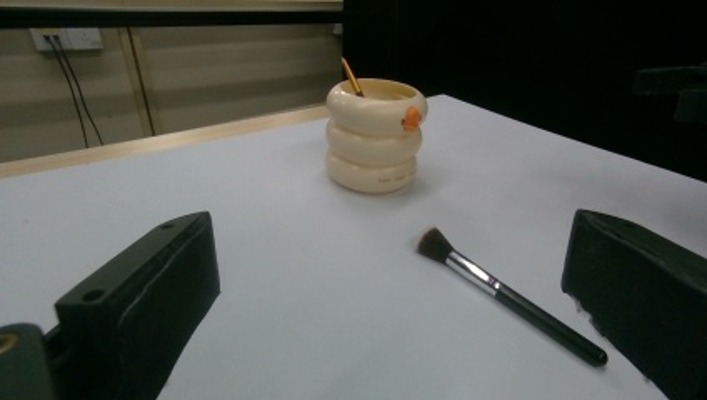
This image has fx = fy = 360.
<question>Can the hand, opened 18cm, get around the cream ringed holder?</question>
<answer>Yes</answer>
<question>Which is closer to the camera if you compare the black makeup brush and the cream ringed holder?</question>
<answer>The black makeup brush is closer.</answer>
